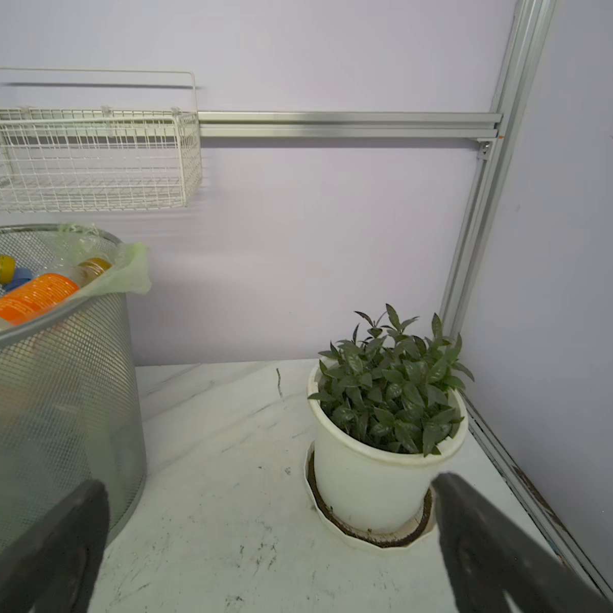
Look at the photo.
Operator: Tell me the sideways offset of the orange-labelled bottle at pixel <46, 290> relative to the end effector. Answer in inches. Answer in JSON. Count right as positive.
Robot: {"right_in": -7.3}
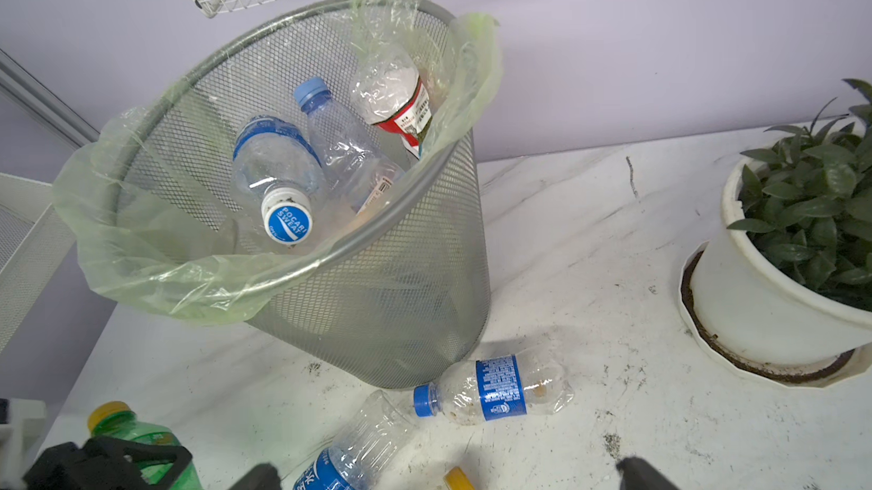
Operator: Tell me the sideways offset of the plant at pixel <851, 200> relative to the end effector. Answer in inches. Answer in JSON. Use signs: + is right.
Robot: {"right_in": 10.4}
